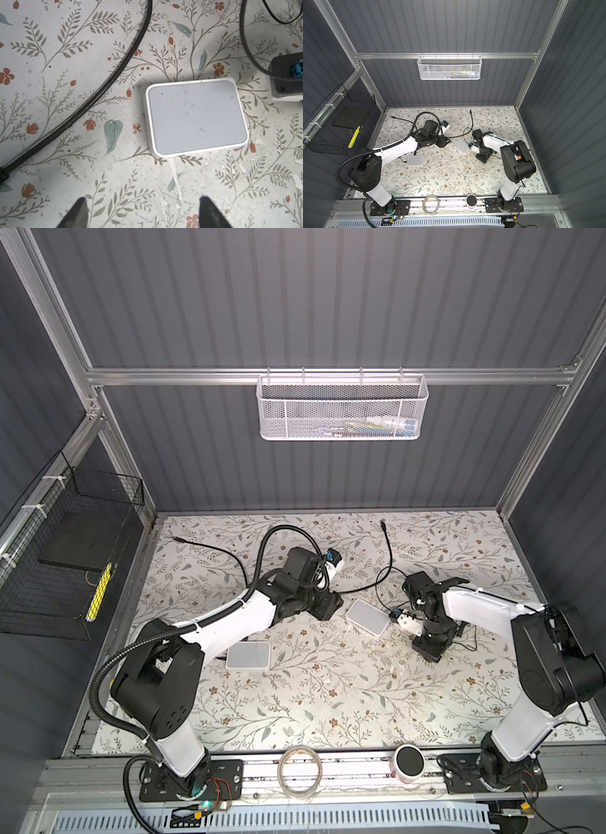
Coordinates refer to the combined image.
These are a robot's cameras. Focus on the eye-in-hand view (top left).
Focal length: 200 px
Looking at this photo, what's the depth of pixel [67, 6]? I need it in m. 0.232 m
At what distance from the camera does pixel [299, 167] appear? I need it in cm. 24.8 cm
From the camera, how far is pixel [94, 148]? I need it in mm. 209 mm
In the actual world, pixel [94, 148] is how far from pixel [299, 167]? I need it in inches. 9.2 in
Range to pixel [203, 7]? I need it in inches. 10.6 in
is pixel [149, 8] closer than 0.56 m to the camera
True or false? true
